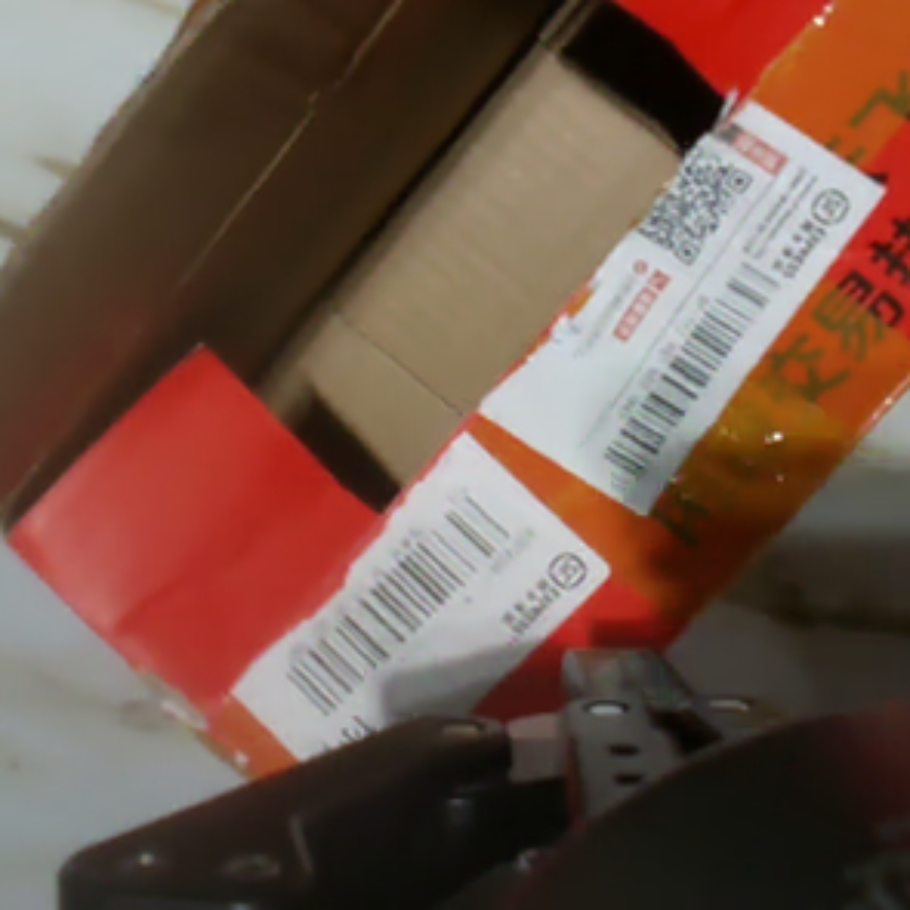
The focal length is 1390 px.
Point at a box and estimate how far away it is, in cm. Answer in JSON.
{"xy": [387, 155], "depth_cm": 35.8}
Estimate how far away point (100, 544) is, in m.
0.29
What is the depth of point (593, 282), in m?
0.26
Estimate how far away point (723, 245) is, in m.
0.26
